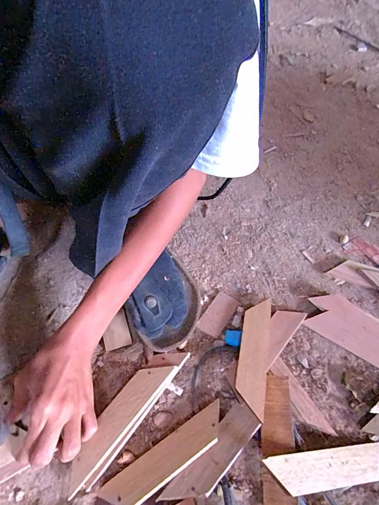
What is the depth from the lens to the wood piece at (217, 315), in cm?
43.7
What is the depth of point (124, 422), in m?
0.347
